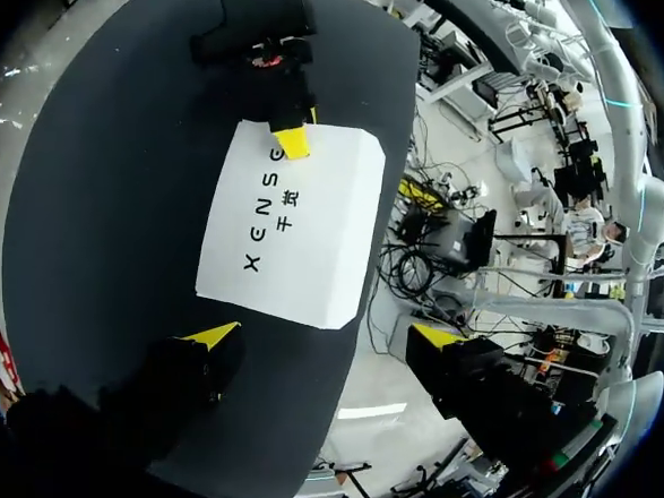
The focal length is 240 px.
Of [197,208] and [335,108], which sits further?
[335,108]

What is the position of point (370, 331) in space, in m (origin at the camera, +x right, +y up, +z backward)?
(0.189, -0.401, -1.112)

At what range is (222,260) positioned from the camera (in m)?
0.22

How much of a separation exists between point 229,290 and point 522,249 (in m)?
2.50

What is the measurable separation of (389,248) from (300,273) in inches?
38.38

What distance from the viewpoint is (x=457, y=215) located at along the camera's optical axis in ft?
3.38

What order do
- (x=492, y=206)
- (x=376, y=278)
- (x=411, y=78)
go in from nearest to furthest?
(x=411, y=78) → (x=376, y=278) → (x=492, y=206)

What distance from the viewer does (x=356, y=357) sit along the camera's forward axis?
3.765ft

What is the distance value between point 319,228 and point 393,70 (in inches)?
14.88

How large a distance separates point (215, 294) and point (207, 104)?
0.802ft

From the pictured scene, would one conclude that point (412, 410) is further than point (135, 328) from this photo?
Yes

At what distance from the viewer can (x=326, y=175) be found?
209 mm

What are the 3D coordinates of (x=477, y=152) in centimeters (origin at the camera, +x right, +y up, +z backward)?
(122.7, 79.8, -161.2)

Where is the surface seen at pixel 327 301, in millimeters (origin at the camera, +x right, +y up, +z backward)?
(-4, -45, -199)

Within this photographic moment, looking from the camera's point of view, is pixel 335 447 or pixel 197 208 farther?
pixel 335 447

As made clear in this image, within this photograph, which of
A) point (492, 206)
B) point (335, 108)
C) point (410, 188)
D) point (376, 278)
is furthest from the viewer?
point (492, 206)

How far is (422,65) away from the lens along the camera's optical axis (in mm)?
1247

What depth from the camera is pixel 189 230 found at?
24.9 cm

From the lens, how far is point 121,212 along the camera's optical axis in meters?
0.21

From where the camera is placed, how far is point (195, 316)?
253mm

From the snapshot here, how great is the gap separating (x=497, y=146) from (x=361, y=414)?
2.47 metres

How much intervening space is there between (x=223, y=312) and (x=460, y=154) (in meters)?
1.85

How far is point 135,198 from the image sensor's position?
0.715 feet
